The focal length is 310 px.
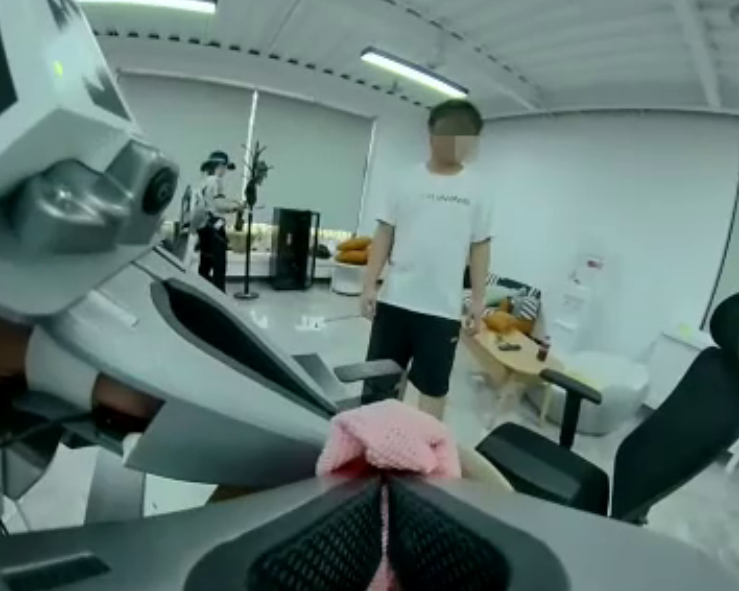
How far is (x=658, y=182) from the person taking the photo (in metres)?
2.164

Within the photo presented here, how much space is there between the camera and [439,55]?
2433mm

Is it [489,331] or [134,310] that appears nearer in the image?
[134,310]

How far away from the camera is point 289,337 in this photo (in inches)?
110.85

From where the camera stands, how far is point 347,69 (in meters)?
3.492

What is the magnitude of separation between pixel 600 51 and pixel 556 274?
2.189 m

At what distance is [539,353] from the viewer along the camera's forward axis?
5.898 ft

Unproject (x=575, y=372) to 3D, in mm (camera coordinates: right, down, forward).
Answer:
(1453, 537, 1930)

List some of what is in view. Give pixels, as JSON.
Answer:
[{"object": "bowl", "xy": [485, 479]}, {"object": "pink cloth", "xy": [387, 439]}]

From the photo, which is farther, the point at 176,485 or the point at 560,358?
the point at 560,358

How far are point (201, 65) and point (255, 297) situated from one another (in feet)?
9.278

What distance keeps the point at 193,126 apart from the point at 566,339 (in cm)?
480.4

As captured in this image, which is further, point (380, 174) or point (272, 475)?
point (380, 174)

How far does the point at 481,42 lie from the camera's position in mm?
2373

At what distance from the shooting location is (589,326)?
108.13 inches

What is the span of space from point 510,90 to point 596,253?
1.886 metres

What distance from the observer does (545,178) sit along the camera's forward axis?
3149 millimetres

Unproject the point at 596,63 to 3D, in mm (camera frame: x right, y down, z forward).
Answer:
(1953, -2086, 2047)
